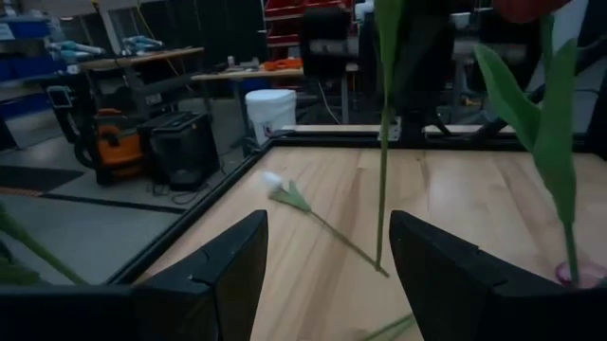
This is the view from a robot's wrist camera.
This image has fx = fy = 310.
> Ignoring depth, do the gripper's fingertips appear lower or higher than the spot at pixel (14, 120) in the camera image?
Lower.
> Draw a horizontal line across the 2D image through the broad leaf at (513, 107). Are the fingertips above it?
No.
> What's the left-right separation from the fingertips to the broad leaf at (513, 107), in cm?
10.8 to the right
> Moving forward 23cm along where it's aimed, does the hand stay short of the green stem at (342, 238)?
Yes.
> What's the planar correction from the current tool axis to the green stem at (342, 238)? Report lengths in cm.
4.6 to the right; 20.0 down
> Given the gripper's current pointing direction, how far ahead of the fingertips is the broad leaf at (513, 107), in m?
0.079
